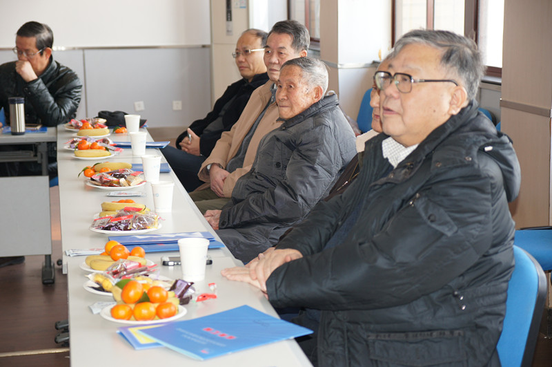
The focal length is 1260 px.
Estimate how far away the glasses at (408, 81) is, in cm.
275.4
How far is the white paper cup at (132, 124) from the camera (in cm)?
567.4
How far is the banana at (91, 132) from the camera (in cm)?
557.6
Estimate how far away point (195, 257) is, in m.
2.82
